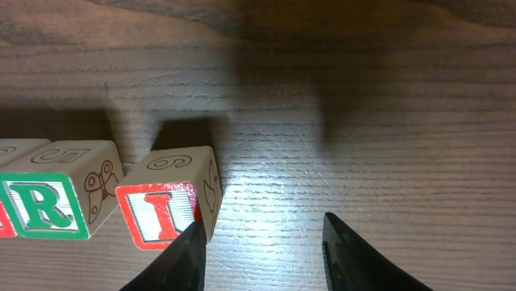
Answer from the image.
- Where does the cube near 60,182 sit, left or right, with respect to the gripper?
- Left for the cube near 60,182.
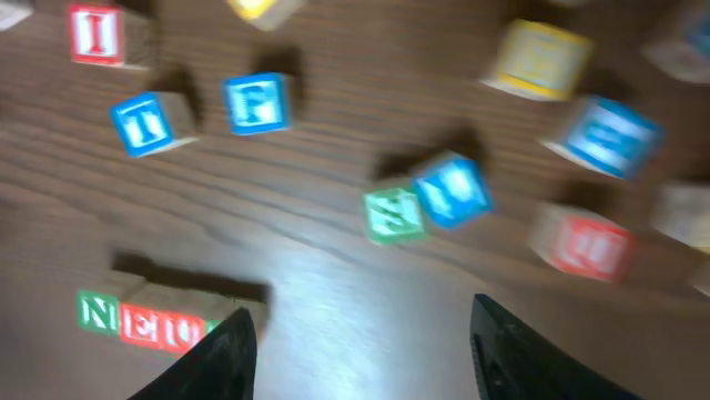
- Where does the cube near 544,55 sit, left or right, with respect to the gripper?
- Right for the cube near 544,55.
